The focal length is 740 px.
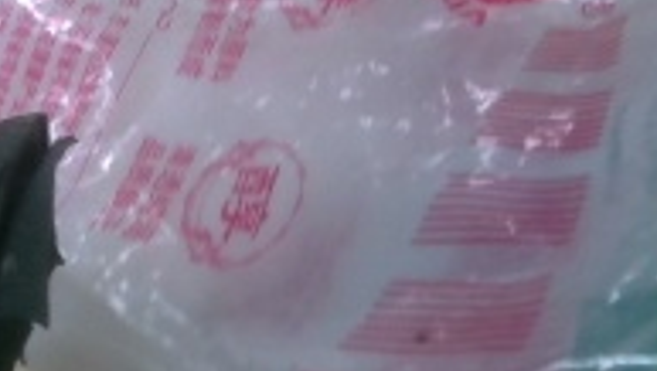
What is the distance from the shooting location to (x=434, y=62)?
12.6 centimetres

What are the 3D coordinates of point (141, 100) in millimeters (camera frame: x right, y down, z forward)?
(-33, -15, 128)

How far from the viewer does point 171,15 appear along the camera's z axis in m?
0.14

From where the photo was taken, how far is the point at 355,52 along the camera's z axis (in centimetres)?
13.2

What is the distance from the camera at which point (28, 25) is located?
0.13 meters

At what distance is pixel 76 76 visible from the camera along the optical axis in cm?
12.6

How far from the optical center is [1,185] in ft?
0.26

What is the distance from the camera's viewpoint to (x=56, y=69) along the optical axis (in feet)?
0.41

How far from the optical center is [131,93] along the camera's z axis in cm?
12.8
